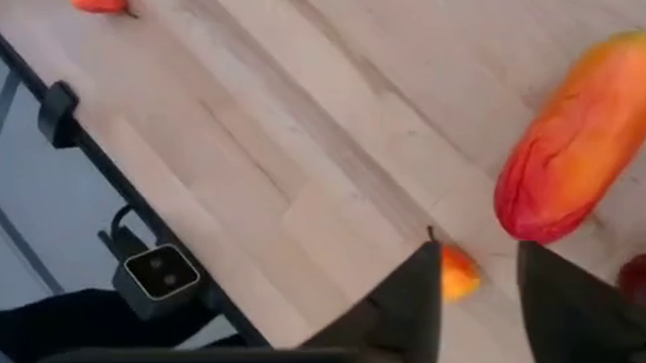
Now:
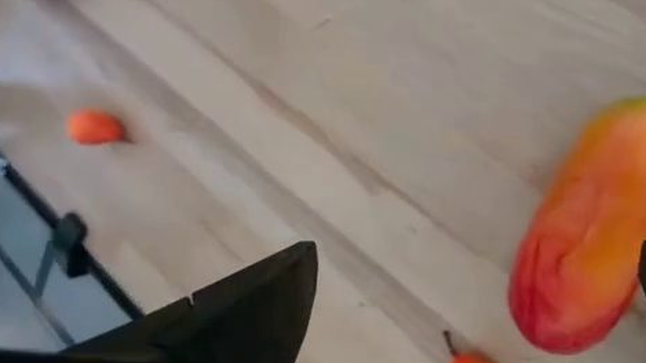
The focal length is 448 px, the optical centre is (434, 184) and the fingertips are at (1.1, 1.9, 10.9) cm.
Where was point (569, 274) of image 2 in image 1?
[552, 175]
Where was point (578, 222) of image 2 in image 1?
[566, 133]
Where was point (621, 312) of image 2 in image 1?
[588, 211]
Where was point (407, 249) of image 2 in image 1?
[404, 150]
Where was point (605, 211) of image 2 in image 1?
[590, 125]
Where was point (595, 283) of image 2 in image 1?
[572, 185]
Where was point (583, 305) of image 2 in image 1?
[559, 202]
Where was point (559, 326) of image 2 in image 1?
[537, 219]
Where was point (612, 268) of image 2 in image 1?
[588, 173]
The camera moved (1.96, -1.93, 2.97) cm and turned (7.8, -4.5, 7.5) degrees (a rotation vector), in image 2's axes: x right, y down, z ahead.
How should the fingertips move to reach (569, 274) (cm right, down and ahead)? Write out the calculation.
Match in image 1: (552, 175)
Lens distortion: small
Corrected for the turn = (552, 175) rotated by (-7.8, 4.5, -7.5) degrees = (593, 218)
Disparity in y = 218 − 274 = -56 px
Pixels from centre = 218 − 184 = 34 px
Depth = (focal length × move down − pixels from centre × move ahead) / disparity = (448 × (-1.93) − 34 × 2.97) / (-56) = (-864.64 − 100.98) / (-56) = -965.62 / (-56) = 17.2 cm
Right of the camera = (x − centre x) × depth / focal length = (569 − 434) × 17.2 / 448 = 5.2 cm
Down from the camera = (y − centre y) × depth / focal length = (274 − 184) × 17.2 / 448 = 3.5 cm
Offset = (right, down, depth) − fingertips = (5.2, 3.5, 17.2) − (1.1, 1.9, 10.9) = (4.1, 1.6, 6.3) cm
Between the fingers? no
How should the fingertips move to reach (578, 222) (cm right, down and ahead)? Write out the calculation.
Match in image 1: (566, 133)
Lens distortion: small
Corrected for the turn = (566, 133) rotated by (-7.8, 4.5, -7.5) degrees = (600, 174)
Disparity in y = 174 − 222 = -48 px
Pixels from centre = 174 − 184 = -10 px
Depth = (focal length × move down − pixels from centre × move ahead) / disparity = (448 × (-1.93) − (-10) × 2.97) / (-48) = (-864.64 − (-29.7)) / (-48) = -834.94 / (-48) = 17.4 cm
Right of the camera = (x − centre x) × depth / focal length = (578 − 434) × 17.4 / 448 = 5.6 cm
Down from the camera = (y − centre y) × depth / focal length = (222 − 184) × 17.4 / 448 = 1.5 cm
Offset = (right, down, depth) − fingertips = (5.6, 1.5, 17.4) − (1.1, 1.9, 10.9) = (4.5, -0.4, 6.5) cm
Between the fingers? no
